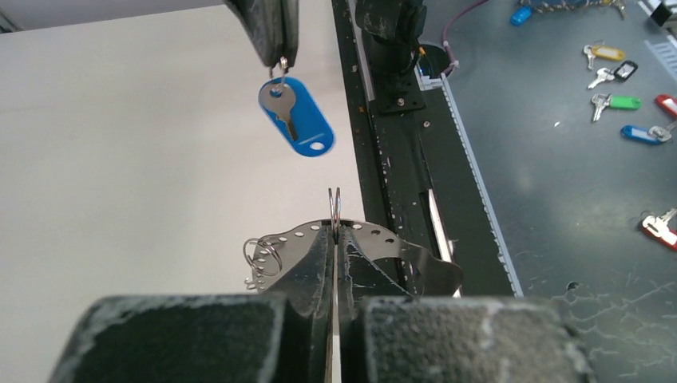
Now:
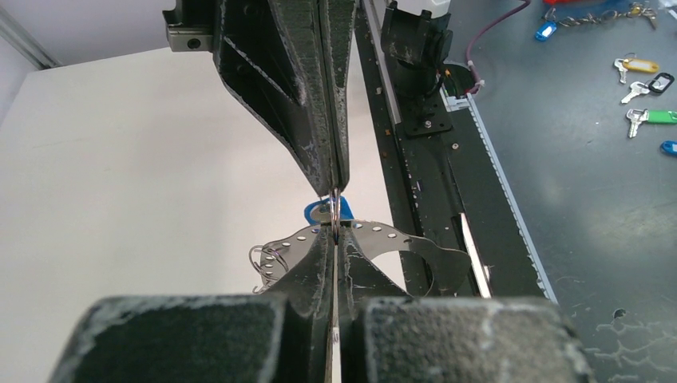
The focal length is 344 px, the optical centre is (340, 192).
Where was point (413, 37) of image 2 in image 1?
[388, 7]
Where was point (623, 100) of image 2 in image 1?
[590, 85]
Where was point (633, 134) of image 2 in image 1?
[597, 118]
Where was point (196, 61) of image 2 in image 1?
[169, 32]
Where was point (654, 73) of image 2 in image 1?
[620, 60]
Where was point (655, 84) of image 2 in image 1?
[620, 71]
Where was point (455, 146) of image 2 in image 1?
[426, 124]
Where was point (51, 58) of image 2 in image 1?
[13, 23]
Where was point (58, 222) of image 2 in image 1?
[16, 191]
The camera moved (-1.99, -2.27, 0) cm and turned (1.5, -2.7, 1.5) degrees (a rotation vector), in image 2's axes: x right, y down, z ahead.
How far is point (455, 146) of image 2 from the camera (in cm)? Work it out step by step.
Same point in image 1: (426, 124)
Lens distortion: small
Corrected for the turn = (426, 124) rotated by (-1.5, 2.7, -1.5) degrees = (441, 130)
Parallax in y = 130 - 146 = -16 px
Pixels from centre = 130 - 192 = -62 px
Depth = (focal length * move down - pixels from centre * move ahead) / parallax = (344 * (-2.27) - (-62) * 0) / (-16) = (-780.88 - 0) / (-16) = -780.88 / (-16) = 48.8 cm
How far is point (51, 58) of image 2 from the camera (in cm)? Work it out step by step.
Same point in image 1: (13, 23)
Lens distortion: small
Corrected for the turn = (13, 23) rotated by (-1.5, 2.7, -1.5) degrees = (42, 49)
Parallax in x = 42 - 51 = -9 px, too small to triangulate
Estimated depth ≈ 77.1 cm
